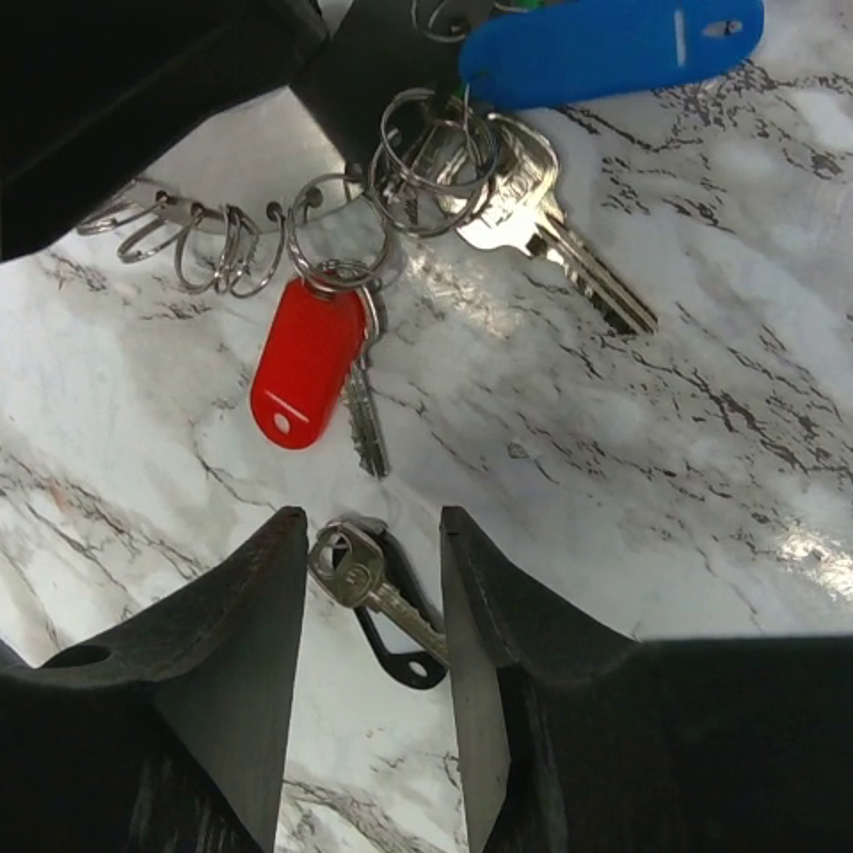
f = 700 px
Operator: Which side of the key at column 523, row 217, left or right from the camera's view, can a gripper come in from sideways with no risk of bumping the red tag at column 317, row 333?
Robot: right
Operator: If a robot wrongly reported which side of the key at column 523, row 217 the red tag at column 317, row 333 is on, what did it report, left or right?
Robot: right
